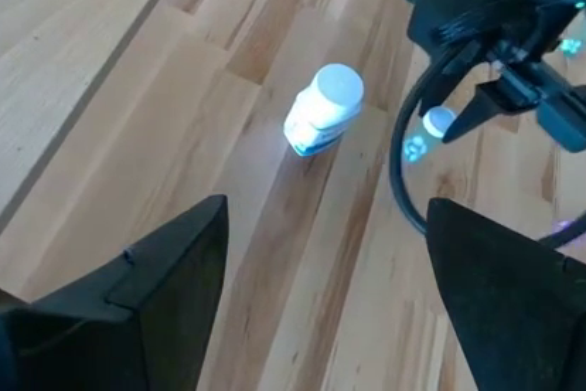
L/R of the white cap at column 440, row 115 w.r.t. gripper ... Right
range to the white bottle at column 324, row 112 from gripper tips ... 242 mm
the white cap at column 440, row 115 offset from the gripper tips along pointing direction ... 248 mm
